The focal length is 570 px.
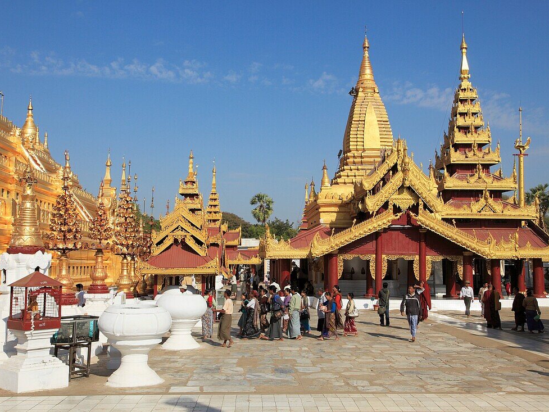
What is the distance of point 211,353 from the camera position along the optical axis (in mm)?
13330

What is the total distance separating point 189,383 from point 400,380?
3.84 m

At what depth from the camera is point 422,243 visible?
86.6 ft

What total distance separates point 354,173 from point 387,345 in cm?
2335

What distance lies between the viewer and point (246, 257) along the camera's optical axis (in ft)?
139

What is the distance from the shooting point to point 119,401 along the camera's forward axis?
8.73m

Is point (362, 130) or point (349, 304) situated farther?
point (362, 130)

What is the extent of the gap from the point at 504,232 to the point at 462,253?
5556mm

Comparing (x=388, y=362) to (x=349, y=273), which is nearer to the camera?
(x=388, y=362)

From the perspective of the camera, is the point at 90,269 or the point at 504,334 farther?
the point at 90,269

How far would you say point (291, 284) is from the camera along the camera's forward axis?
31.4 m

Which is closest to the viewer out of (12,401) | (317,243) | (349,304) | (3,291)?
(12,401)

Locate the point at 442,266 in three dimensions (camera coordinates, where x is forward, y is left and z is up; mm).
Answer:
(34451, -10061, -3604)

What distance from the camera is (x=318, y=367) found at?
11750 mm

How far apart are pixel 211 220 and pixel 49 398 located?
41.5 metres

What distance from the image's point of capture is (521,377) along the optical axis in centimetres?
1101

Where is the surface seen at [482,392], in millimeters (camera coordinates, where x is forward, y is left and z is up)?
(9642, -3489, -3124)

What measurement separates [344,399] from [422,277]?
1813 centimetres

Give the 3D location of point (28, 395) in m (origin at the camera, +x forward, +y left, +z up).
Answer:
(9.03, 3.93, -3.03)

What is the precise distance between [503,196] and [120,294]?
193ft

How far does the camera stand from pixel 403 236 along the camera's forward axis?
26765 millimetres

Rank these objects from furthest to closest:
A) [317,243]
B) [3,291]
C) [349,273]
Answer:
[349,273] > [317,243] > [3,291]

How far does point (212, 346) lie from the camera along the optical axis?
47.3ft
